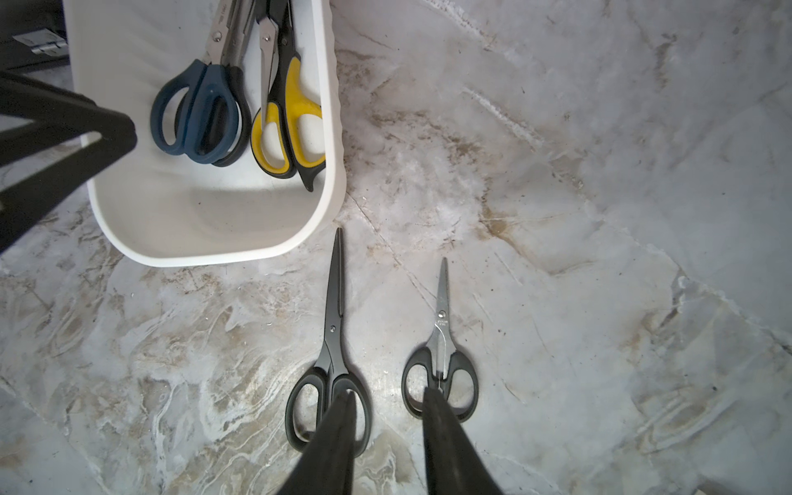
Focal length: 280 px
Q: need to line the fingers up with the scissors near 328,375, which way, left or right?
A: Left.
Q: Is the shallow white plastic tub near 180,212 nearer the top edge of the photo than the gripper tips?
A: Yes.
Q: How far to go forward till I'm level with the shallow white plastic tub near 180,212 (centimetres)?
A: 15.1 cm.
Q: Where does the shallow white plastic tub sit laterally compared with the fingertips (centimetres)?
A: Left 17.4 cm.
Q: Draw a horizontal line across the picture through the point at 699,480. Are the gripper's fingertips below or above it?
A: Above.
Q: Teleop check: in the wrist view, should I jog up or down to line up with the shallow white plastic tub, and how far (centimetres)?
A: Up 0.9 cm.
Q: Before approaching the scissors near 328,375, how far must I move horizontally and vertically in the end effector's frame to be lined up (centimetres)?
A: Left 5.2 cm, then down 10.3 cm.
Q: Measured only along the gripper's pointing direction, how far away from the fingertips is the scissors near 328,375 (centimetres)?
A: 9.8 cm.
